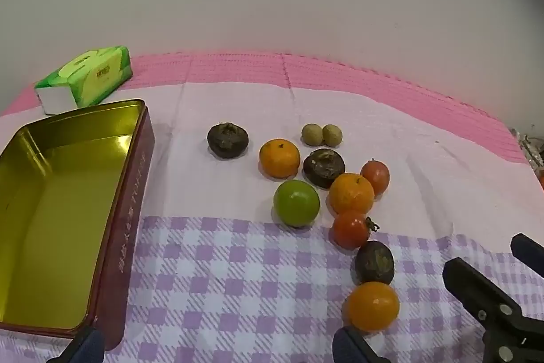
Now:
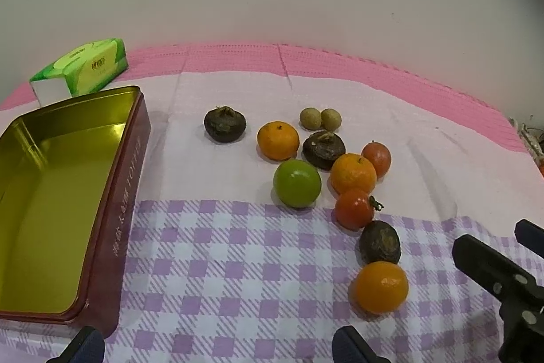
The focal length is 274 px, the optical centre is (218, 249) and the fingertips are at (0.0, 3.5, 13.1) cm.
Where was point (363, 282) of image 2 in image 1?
[356, 301]
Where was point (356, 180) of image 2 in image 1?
[354, 200]
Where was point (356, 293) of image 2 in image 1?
[349, 311]
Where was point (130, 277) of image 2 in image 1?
[134, 291]
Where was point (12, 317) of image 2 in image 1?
[21, 329]
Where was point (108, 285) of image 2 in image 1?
[114, 299]
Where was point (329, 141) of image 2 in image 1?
[329, 160]
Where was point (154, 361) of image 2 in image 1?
out of view
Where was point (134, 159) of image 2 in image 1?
[139, 175]
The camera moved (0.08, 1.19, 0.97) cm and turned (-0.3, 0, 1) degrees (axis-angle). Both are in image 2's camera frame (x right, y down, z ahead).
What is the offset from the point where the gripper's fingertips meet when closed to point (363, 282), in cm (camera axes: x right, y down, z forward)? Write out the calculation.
Same point in image 1: (356, 301)
Lens distortion: too large to triangulate
Estimated depth ~ 16.0 cm
Right of the camera ~ 9.4 cm
Down from the camera ~ 2.2 cm
Offset = (right, down, depth) - fingertips = (9.4, 2.2, 16.0) - (0.0, 3.5, 13.1) = (9.4, -1.3, 2.9) cm
Between the fingers? no
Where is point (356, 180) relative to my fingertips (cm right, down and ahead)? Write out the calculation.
Same point in image 1: (354, 200)
Lens distortion: too large to triangulate
Estimated depth ~ 19.6 cm
Right of the camera ~ 11.1 cm
Down from the camera ~ -5.6 cm
Offset = (right, down, depth) - fingertips = (11.1, -5.6, 19.6) - (0.0, 3.5, 13.1) = (11.1, -9.1, 6.5) cm
Between the fingers? no
